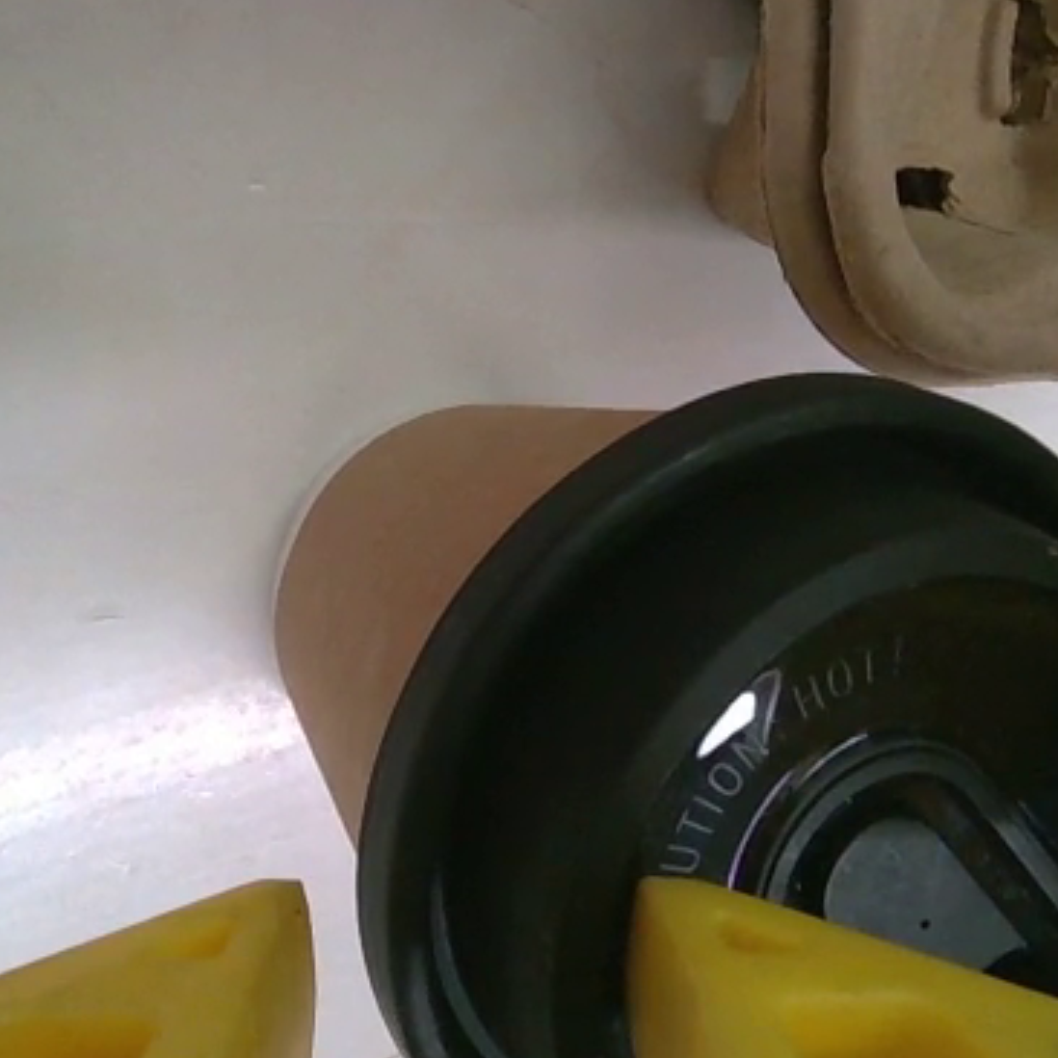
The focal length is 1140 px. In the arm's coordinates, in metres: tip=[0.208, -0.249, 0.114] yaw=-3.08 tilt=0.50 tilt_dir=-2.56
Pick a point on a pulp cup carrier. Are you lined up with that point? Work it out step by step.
Pulp cup carrier: at (1030, 114)
Where the gripper would land: (471, 939)
Error right in the picture ≈ 0.148 m
Error up in the picture ≈ 0.080 m
Picture right, in the arm's axes = (cos(yaw), sin(yaw)) = (cos(-3.08), sin(-3.08)) = (-0.998, -0.062)
Picture up, in the arm's axes = (-sin(yaw), cos(yaw)) = (0.062, -0.998)
Move = error right × picture right + error up × picture up = 0.148 × (-0.998, -0.062) + 0.080 × (0.062, -0.998) = (-0.143, -0.089) m
New position = tip + move = (0.208, -0.249) + (-0.143, -0.089) = (0.065, -0.338) m
Distance to move = √((-0.143)² + (-0.089)²) = 0.168 m
Lined up (within 0.02 m)? 0.168 ≥ 0.02, so no
